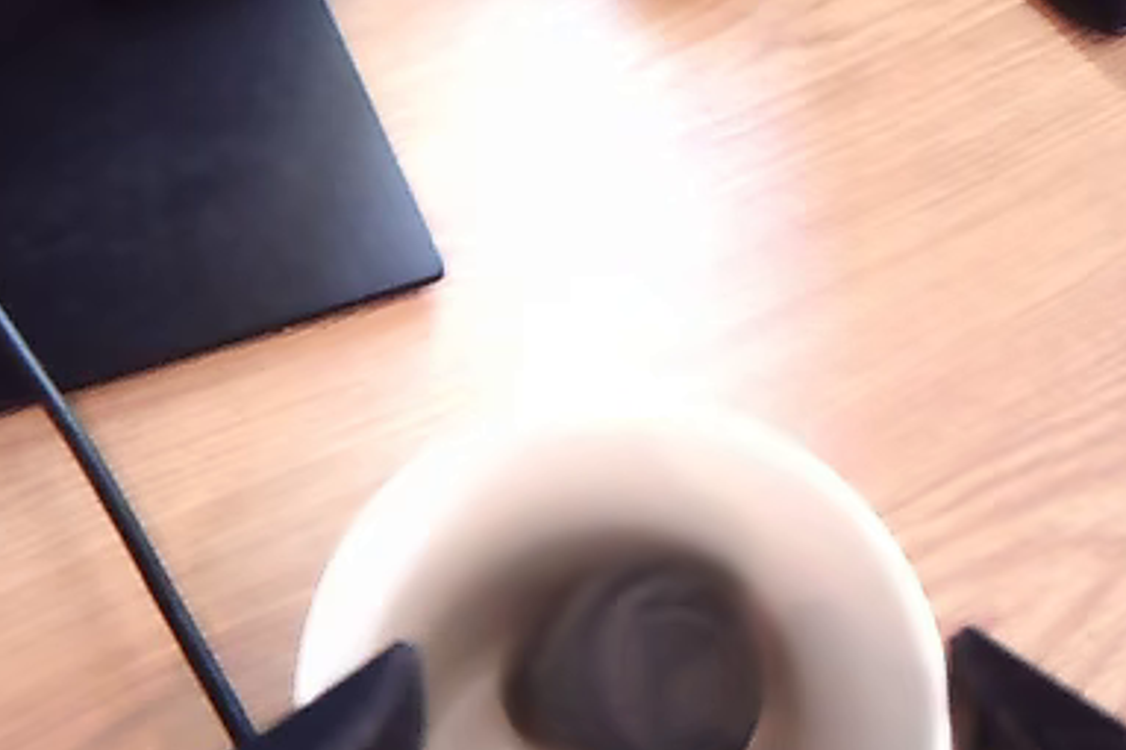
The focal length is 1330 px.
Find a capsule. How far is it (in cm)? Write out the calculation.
Position in the image: (636, 675)
Edge pixels: (537, 608), (756, 721)
Apparent span = sqrt((756 - 537)^2 + (721 - 608)^2) = 246 px
Physical span ≈ 4.0 cm
Distance = focal length * physical span / apparent span = 1330 * 4.0 / 246 = 21.6 cm
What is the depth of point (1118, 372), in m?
0.299
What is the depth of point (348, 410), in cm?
27.5
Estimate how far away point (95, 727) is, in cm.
23.8
